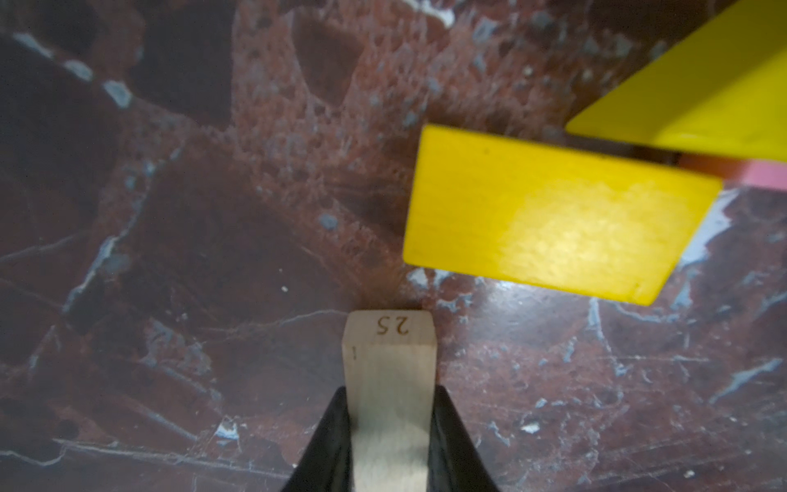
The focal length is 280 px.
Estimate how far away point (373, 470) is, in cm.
8.8
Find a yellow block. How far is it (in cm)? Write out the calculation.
Position in the image: (583, 222)
Edges: (412, 192), (688, 241)
Apparent size = √((688 - 412)² + (241 - 192)²) = 280 px
Real size ≈ 6.0 cm
Distance from the camera = focal length · real size / apparent size = 280 · 6.0 / 280 = 6.0 cm
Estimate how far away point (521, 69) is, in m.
0.06
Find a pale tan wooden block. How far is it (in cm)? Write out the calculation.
Position in the image: (389, 344)
Edges: (347, 401), (432, 401)
Apparent size = 432 - 347 = 85 px
Real size ≈ 2.4 cm
Distance from the camera = focal length · real size / apparent size = 280 · 2.4 / 85 = 7.9 cm
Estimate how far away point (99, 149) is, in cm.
7.5
